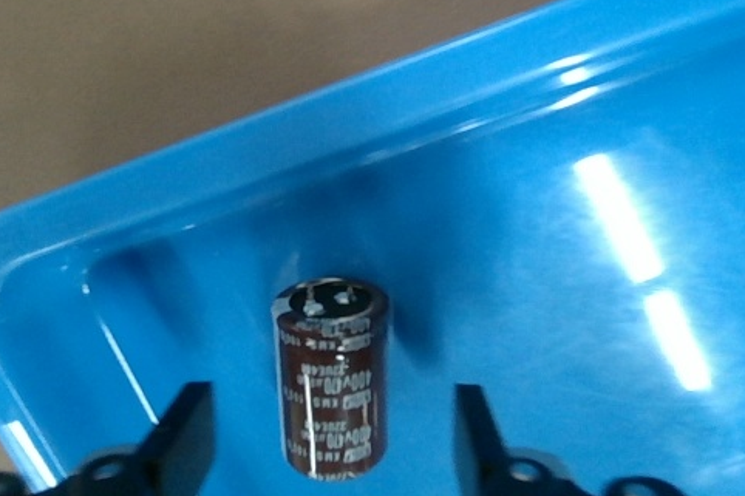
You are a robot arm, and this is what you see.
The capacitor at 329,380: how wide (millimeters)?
Approximately 26 millimeters
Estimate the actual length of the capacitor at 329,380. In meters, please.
Approximately 0.051 meters
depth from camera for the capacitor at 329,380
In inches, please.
Approximately 5.7 inches
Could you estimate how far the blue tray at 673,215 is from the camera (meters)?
Approximately 0.153 meters
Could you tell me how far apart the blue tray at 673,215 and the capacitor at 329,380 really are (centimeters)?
Approximately 9.6 centimeters
